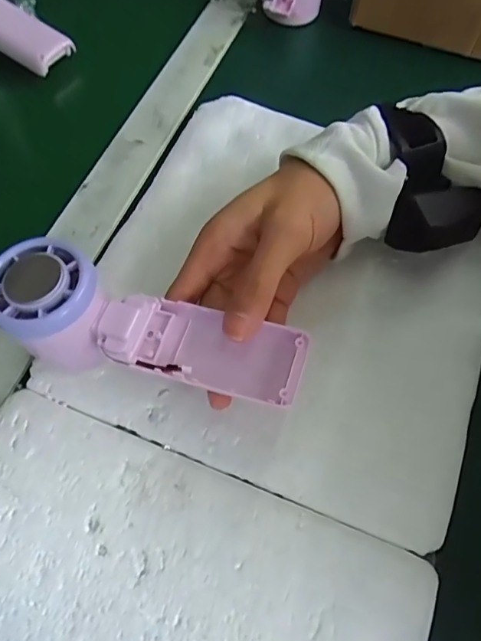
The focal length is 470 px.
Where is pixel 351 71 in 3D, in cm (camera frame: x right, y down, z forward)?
(11.0, -24.6, 47.5)

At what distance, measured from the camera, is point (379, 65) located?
458 millimetres

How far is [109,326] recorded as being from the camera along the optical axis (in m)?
0.250

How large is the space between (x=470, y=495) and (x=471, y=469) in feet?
0.077

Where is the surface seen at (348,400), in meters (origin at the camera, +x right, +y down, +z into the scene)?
(0.064, 0.048, 0.279)

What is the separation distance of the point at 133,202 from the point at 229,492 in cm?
21.3

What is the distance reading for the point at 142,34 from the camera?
0.655 metres

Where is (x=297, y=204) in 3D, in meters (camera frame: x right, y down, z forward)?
(0.030, -0.060, 0.246)

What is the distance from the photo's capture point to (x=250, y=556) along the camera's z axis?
235mm

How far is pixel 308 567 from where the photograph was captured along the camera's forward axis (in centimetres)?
23.5

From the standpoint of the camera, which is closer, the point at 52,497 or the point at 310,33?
the point at 52,497

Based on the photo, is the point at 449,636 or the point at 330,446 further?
the point at 449,636

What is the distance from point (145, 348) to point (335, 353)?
114 millimetres

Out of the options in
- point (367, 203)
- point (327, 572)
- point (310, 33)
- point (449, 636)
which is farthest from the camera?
point (310, 33)

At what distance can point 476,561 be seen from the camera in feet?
1.343

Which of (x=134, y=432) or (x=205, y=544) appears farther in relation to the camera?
(x=134, y=432)

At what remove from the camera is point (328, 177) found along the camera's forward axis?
25.3 centimetres

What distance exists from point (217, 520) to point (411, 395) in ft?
0.438

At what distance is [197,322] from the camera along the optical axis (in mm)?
255

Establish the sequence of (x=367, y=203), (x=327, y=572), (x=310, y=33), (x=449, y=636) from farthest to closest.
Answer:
(x=310, y=33), (x=449, y=636), (x=367, y=203), (x=327, y=572)

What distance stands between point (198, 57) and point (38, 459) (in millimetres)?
353

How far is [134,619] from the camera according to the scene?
0.733ft
